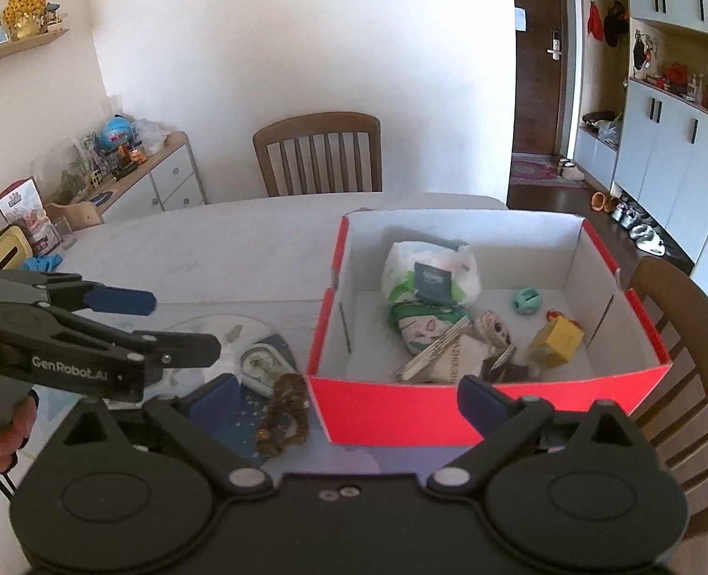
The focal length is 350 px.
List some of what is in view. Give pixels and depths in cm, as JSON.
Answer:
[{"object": "box", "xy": [391, 415], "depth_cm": 23.2}, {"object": "round teal ball", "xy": [527, 302], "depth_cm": 35.6}, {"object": "yellow block", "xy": [559, 340], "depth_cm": 25.1}, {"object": "rough brown coiled strap", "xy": [284, 417], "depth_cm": 30.8}, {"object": "crinkled white bag", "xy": [428, 273], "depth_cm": 34.8}]

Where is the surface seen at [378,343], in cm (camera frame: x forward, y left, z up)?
(36.3, -2.6, -5.9)

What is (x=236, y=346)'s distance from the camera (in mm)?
382

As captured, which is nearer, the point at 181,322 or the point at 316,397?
the point at 316,397

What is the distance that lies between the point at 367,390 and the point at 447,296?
16.5 cm

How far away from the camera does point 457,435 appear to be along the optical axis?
0.251 meters

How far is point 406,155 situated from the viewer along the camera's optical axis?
49.05 inches

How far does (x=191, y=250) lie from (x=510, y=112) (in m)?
1.181

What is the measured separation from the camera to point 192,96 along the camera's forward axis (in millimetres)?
1081

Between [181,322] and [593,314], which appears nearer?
[593,314]

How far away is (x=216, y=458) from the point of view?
59 mm

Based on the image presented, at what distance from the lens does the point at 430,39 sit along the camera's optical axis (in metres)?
0.935

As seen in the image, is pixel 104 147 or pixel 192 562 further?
pixel 104 147

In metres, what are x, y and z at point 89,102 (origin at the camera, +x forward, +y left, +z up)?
(0.928, 1.057, 0.753)

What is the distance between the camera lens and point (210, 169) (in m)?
1.293

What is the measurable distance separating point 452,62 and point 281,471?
1254mm

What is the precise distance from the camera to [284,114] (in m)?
1.148

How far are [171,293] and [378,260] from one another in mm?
315
